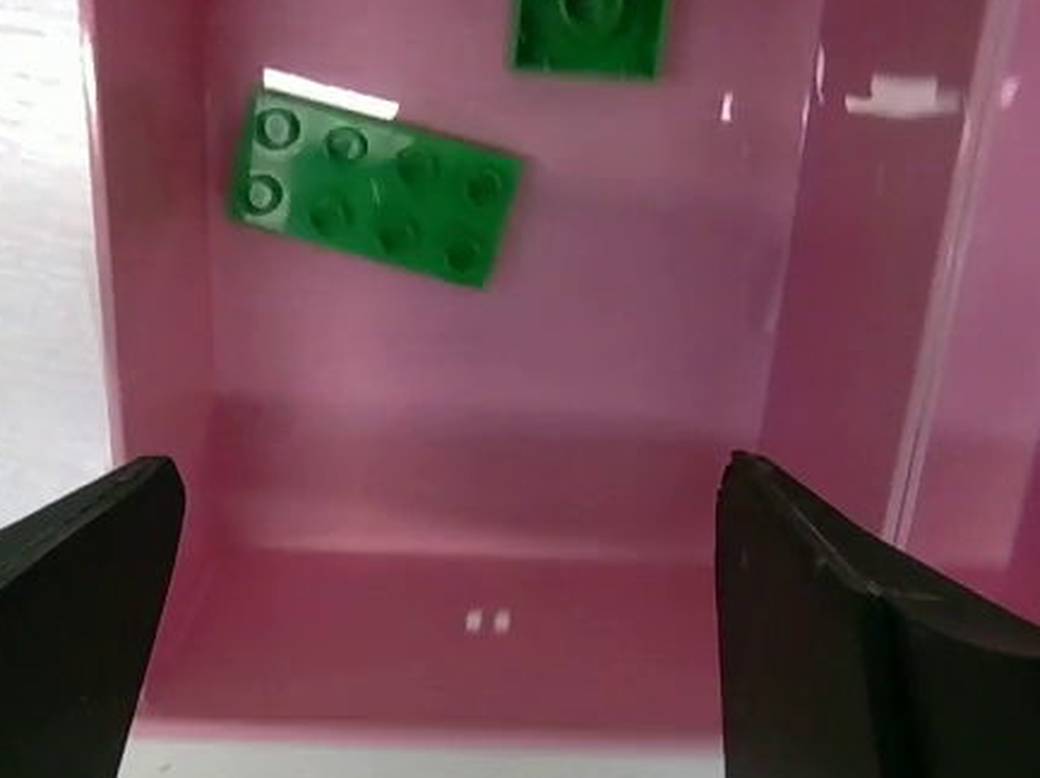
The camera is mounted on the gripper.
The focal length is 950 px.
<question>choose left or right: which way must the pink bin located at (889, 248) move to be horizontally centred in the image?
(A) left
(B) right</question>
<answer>(A) left</answer>
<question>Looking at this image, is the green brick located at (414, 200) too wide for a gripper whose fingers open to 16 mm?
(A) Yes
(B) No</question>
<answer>(A) Yes</answer>
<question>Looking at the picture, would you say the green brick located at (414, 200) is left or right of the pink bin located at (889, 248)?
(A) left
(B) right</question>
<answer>(A) left</answer>
